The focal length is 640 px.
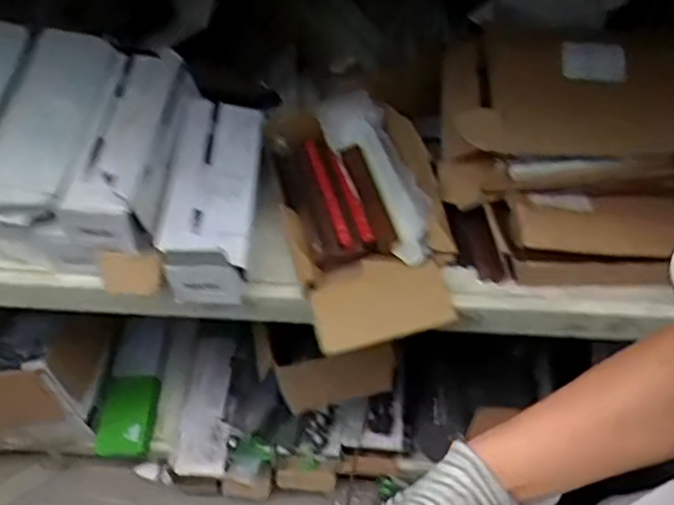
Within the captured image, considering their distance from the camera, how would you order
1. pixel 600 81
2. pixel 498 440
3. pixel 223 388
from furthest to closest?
pixel 223 388, pixel 600 81, pixel 498 440

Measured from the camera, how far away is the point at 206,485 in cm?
121.0

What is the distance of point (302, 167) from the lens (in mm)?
797

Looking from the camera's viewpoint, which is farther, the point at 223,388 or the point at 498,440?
the point at 223,388

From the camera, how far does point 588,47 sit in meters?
0.715

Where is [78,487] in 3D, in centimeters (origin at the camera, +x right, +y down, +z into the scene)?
(-51.5, 46.8, 127.5)

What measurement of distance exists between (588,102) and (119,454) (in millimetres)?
989

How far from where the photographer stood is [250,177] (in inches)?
29.88

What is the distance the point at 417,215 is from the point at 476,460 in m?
0.372

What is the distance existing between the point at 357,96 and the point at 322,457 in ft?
2.280

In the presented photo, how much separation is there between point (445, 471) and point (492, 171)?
42.1 centimetres

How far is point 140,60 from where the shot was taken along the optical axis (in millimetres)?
772

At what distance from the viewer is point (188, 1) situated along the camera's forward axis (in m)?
1.006

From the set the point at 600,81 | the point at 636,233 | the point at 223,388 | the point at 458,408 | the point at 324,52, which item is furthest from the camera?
the point at 223,388

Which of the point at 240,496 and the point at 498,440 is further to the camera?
the point at 240,496

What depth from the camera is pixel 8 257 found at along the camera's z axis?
779 millimetres

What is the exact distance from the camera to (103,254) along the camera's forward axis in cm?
72.8

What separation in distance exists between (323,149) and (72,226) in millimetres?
313

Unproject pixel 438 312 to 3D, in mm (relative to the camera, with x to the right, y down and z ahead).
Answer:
(115, 67, 721)

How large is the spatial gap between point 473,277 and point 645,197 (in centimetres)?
21.6

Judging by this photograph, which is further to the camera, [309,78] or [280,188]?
[309,78]

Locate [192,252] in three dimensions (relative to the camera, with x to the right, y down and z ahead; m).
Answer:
(-0.149, 0.000, 0.663)

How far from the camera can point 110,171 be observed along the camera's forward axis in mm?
684
